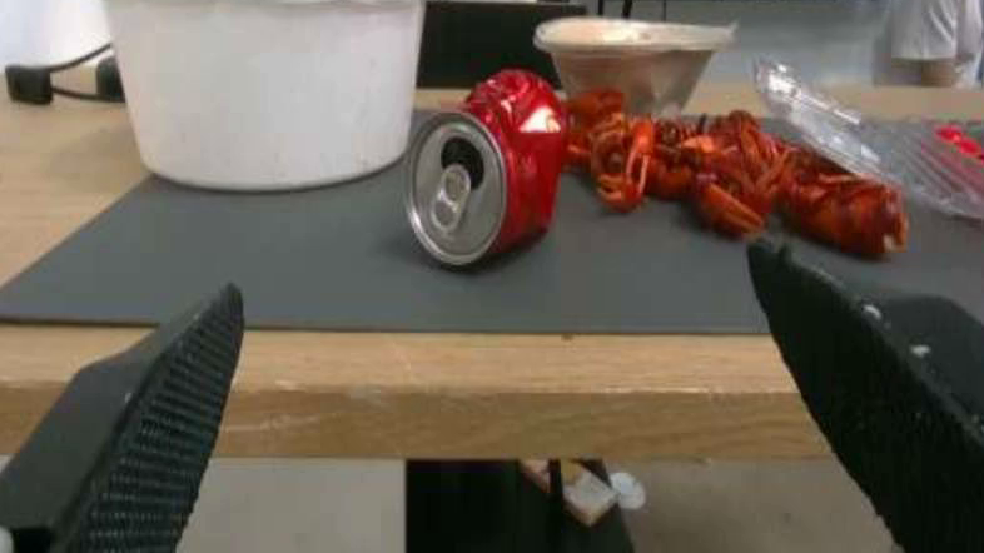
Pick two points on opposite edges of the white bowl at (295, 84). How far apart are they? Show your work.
Physical size ≈ 18.0 cm
Edges: (124, 82), (413, 86)
Size in pixels = √((413 - 124)² + (86 - 82)²) = 289 px
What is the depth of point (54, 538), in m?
0.064
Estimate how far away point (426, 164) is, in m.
0.284
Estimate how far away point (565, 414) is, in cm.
20.8
